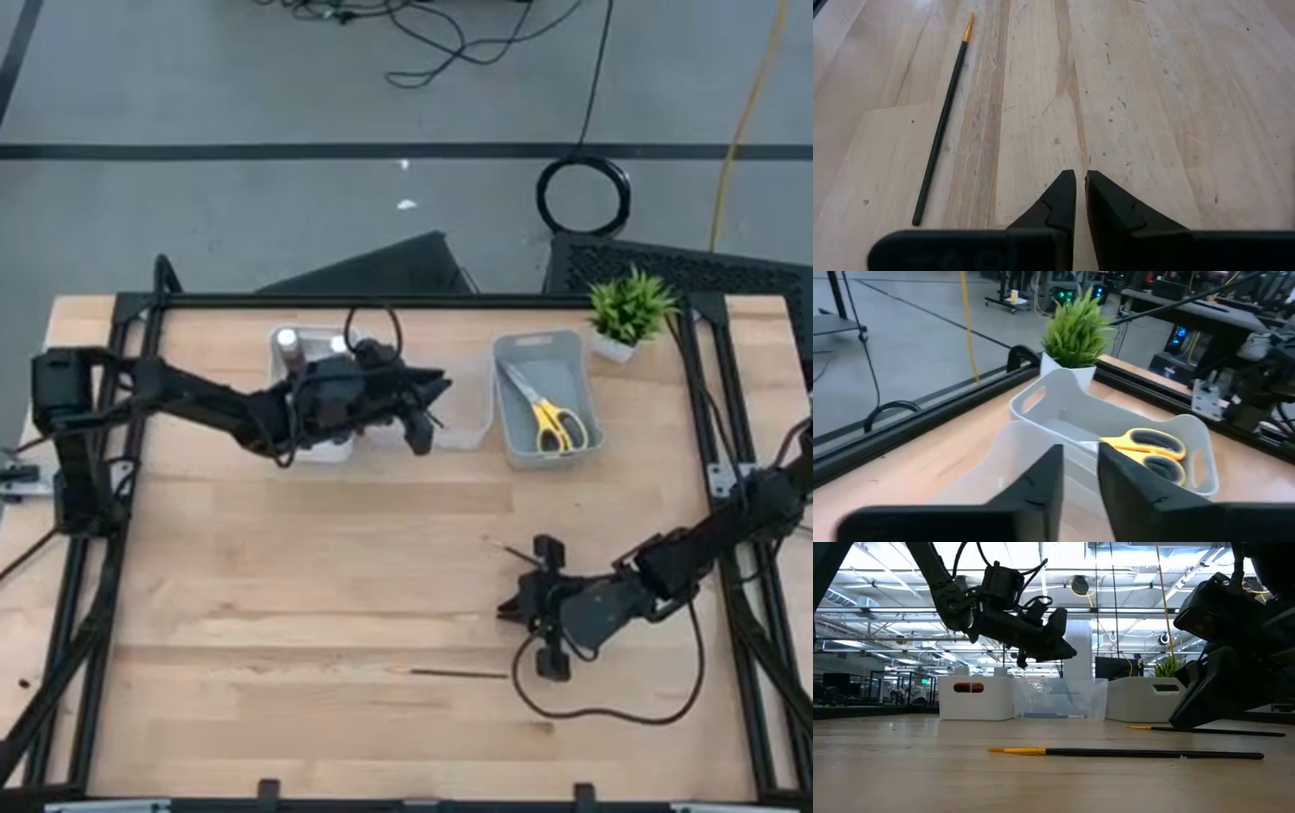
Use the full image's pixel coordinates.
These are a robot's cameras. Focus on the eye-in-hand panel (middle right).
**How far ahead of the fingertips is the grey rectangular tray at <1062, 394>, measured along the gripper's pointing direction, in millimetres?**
222

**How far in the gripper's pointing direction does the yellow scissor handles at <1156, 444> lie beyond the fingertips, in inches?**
6.1

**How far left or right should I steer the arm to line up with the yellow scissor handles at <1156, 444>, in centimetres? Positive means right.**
10.5

